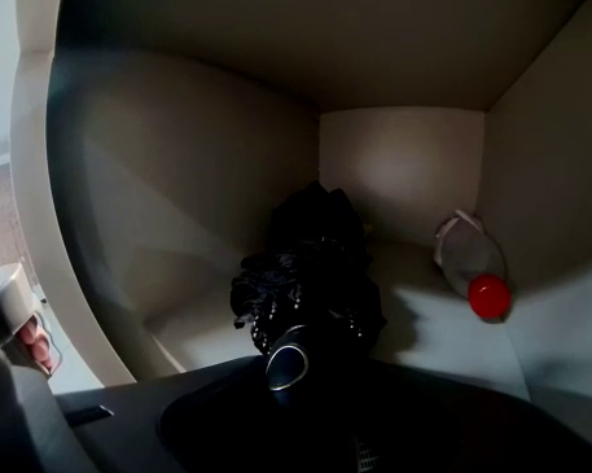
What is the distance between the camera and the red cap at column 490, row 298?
I'd say 10.1 cm.
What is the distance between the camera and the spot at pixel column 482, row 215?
I'd say 19.9 cm.
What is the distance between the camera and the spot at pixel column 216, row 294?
I'd say 18.7 cm.
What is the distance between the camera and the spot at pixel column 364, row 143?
I'd say 31.0 cm.
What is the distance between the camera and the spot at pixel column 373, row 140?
I'd say 30.1 cm.
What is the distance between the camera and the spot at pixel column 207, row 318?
I'd say 15.1 cm.
